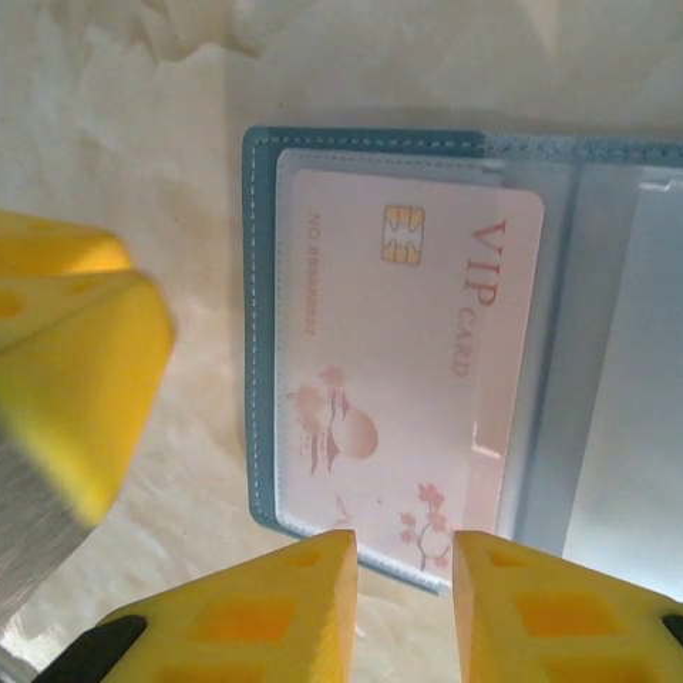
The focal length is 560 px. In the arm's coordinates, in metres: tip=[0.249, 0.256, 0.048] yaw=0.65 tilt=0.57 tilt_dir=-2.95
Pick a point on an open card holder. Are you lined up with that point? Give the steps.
Open card holder: at (262, 343)
Going straight down, the gripper lands at: (485, 477)
Gap right in the image ≈ -0.062 m
Gap up in the image ≈ 0.024 m
Image right, in the arm's axes = (cos(yaw), sin(yaw)) = (cos(0.65), sin(0.65)) = (0.796, 0.605)
Image up, in the arm's axes = (-sin(yaw), cos(yaw)) = (-0.605, 0.796)
Move = gap right × image right + gap up × image up = -0.062 × (0.796, 0.605) + 0.024 × (-0.605, 0.796) = (-0.064, -0.018) m
Target = tip + move = (0.249, 0.256) + (-0.064, -0.018) = (0.185, 0.238) m
Length of the move = √((-0.064)² + (-0.018)²) = 0.066 m
Lined up (within 0.02 m)? 0.066 ≥ 0.02, so no
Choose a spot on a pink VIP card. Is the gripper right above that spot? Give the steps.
Pink VIP card: at (410, 343)
Going straight down, the gripper lands at: (485, 477)
Gap right in the image ≈ -0.018 m
Gap up in the image ≈ 0.029 m
Image right, in the arm's axes = (cos(yaw), sin(yaw)) = (cos(0.65), sin(0.65)) = (0.796, 0.605)
Image up, in the arm's axes = (-sin(yaw), cos(yaw)) = (-0.605, 0.796)
Move = gap right × image right + gap up × image up = -0.018 × (0.796, 0.605) + 0.029 × (-0.605, 0.796) = (-0.032, 0.012) m
Target = tip + move = (0.249, 0.256) + (-0.032, 0.012) = (0.217, 0.268) m
Length of the move = √((-0.032)² + 0.012²) = 0.034 m
Lined up (within 0.02 m)? 0.034 ≥ 0.02, so no
